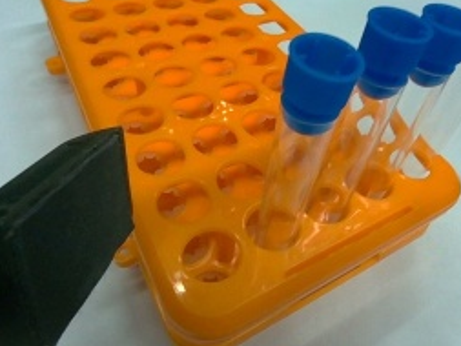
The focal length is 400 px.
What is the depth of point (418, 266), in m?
0.185
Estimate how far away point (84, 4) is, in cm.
22.0
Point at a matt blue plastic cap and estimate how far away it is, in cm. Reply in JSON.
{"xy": [456, 24], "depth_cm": 10.7}
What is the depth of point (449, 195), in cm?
15.7
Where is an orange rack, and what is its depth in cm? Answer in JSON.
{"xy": [172, 33], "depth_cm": 21.0}
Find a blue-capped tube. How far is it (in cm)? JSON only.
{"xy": [332, 55], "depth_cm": 8.7}
